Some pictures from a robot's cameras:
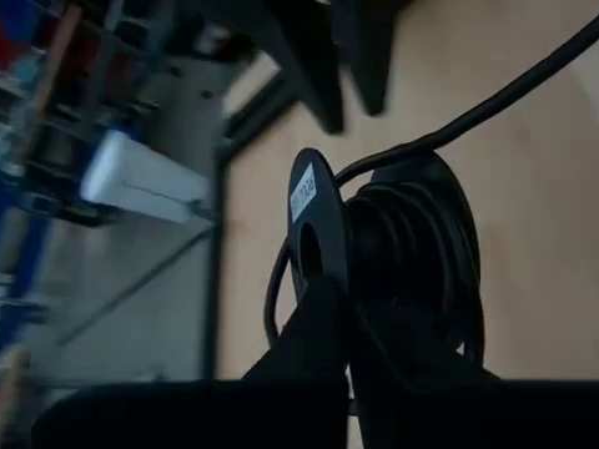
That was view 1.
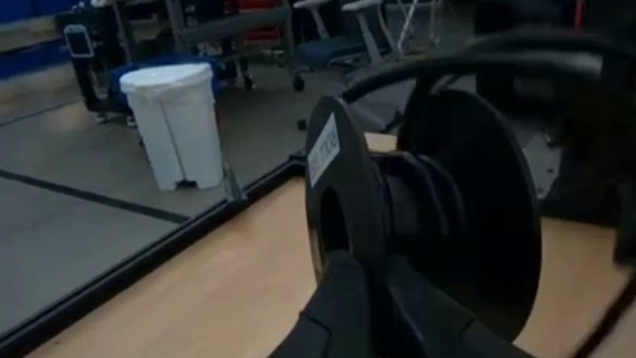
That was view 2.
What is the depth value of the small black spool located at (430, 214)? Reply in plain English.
Depth: 13 centimetres.
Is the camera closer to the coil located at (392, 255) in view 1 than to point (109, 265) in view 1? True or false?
True
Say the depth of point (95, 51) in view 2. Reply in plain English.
Looks like 371 centimetres.
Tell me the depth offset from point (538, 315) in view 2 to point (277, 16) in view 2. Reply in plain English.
324 centimetres more distance.
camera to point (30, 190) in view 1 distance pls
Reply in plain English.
Looks like 348 centimetres.
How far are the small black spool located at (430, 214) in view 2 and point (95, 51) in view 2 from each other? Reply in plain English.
Just about 407 centimetres.
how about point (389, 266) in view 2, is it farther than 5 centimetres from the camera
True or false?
True
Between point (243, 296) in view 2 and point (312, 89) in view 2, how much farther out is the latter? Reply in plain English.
Point (312, 89) in view 2 sits 381 centimetres further back.
